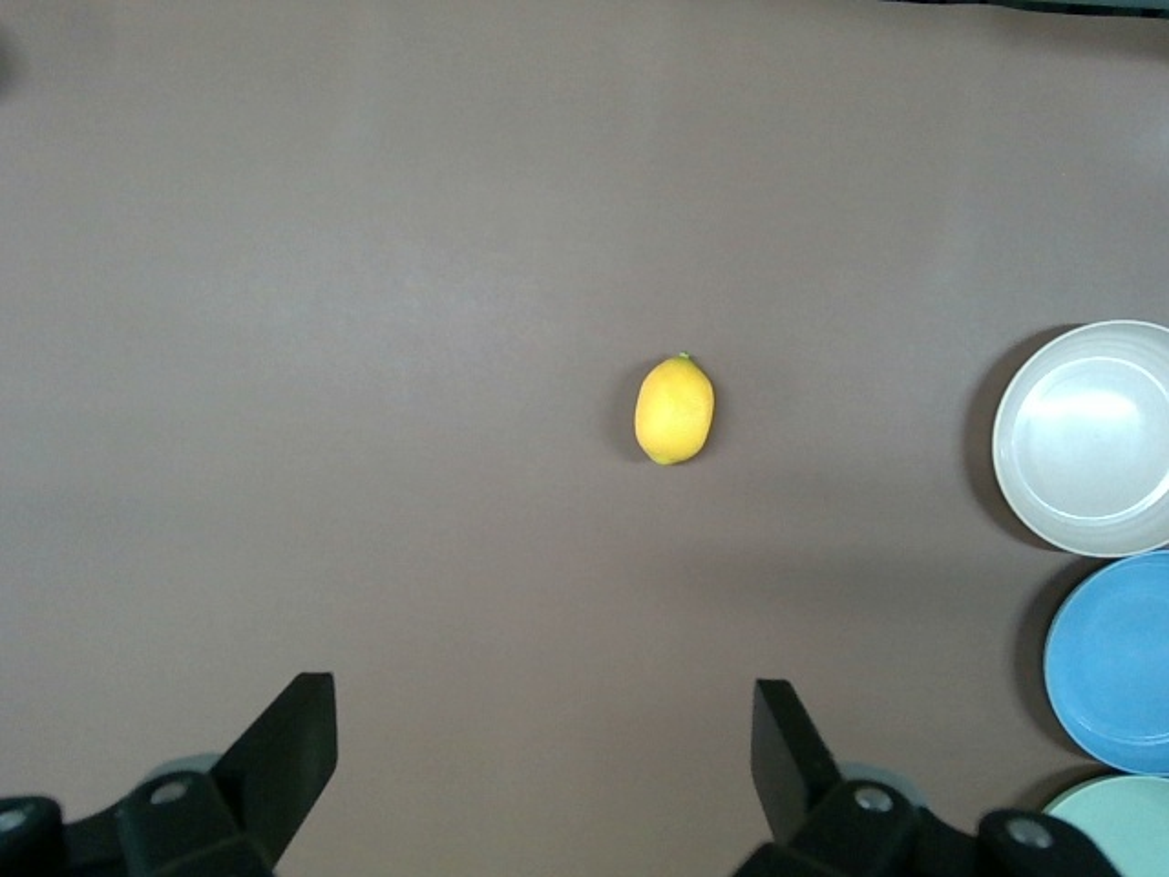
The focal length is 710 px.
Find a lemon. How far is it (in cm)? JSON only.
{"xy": [676, 401], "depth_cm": 55.9}
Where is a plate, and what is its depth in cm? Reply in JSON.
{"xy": [1082, 424], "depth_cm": 59.0}
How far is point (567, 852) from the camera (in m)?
0.646
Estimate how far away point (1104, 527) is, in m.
0.590
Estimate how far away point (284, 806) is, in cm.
12.5
